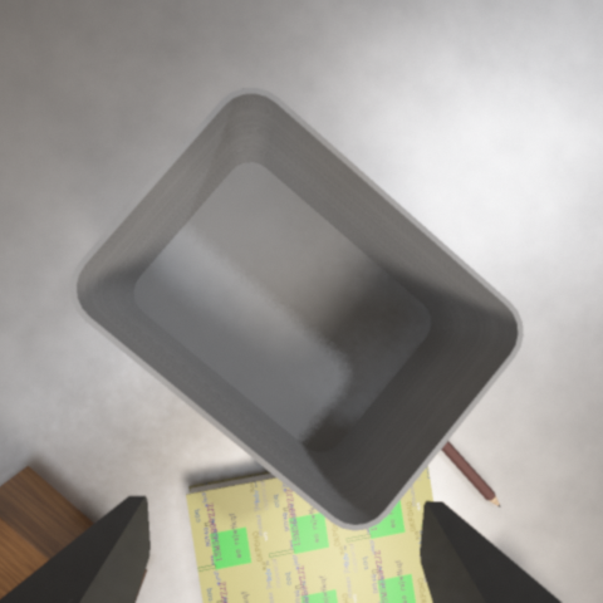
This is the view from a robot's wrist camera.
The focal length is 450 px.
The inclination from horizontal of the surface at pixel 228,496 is 0 deg.
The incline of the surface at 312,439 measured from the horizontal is 1 deg.
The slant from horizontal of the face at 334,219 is 89 deg.
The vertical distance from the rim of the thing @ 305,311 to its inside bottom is 10.8 cm.
